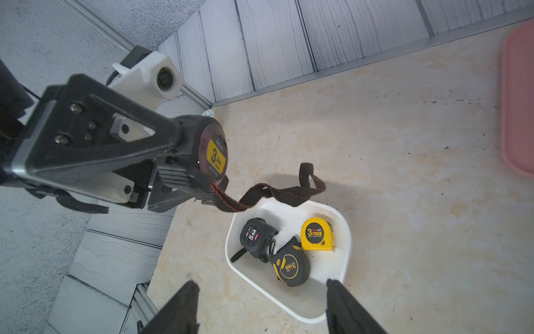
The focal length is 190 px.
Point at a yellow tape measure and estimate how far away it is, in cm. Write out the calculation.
Location: (316, 231)
Opposite edges: (301, 234), (333, 234)
Span in pixels = 333 - 301 = 32 px
Real span ≈ 5.7 cm
Depth = focal length · real span / span in pixels = 190 · 5.7 / 32 = 33.8 cm
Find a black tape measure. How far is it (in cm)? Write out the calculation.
Location: (290, 261)
Opposite edges: (274, 268), (305, 253)
Span in pixels = √((305 - 274)² + (268 - 253)²) = 34 px
Real span ≈ 6.2 cm
Depth = focal length · real span / span in pixels = 190 · 6.2 / 34 = 34.6 cm
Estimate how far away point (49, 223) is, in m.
0.50
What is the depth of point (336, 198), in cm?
35.8
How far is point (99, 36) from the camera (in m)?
0.56
